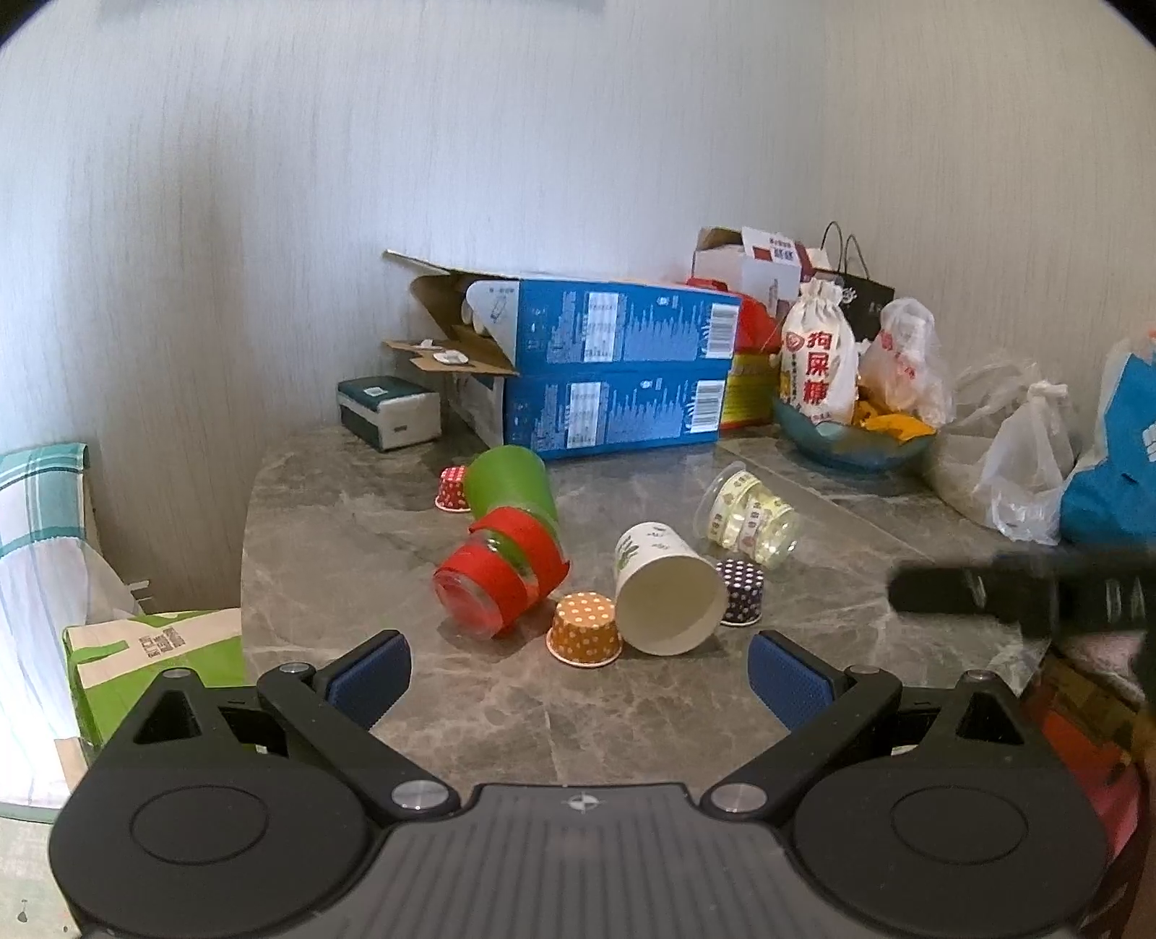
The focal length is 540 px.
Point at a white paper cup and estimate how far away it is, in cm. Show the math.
Pixel: (668, 594)
Edges: (615, 589), (726, 587)
Span in the image = √((726 − 615)² + (589 − 587)²) = 111 px
Physical span ≈ 6.9 cm
Depth = focal length × physical span ÷ span in the image = 540 × 6.9 ÷ 111 = 33.6 cm
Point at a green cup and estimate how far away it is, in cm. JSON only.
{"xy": [507, 474], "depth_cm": 42.2}
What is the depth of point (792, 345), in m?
0.63
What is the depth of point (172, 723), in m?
0.07
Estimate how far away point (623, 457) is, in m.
0.64
